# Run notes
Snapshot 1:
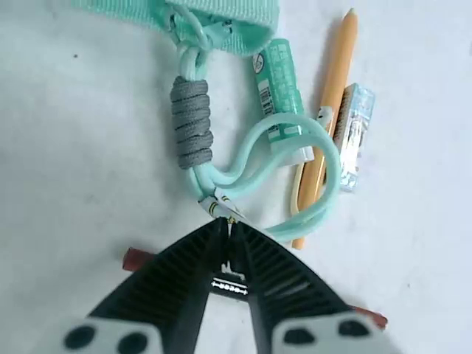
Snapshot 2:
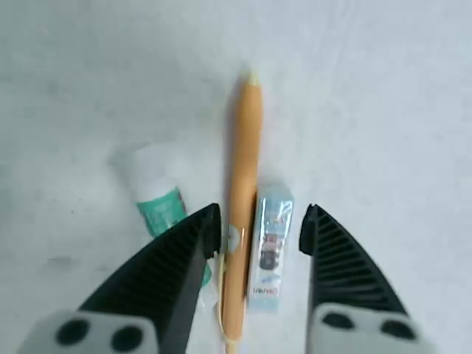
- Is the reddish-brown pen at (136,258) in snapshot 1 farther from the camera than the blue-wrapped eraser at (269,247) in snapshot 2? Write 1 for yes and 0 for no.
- 0
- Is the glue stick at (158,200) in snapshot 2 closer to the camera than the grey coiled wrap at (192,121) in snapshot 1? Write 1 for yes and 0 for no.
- 0
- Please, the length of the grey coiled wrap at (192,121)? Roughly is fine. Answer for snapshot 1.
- 3 centimetres.
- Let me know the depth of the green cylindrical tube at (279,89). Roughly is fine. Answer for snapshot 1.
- 15 centimetres.
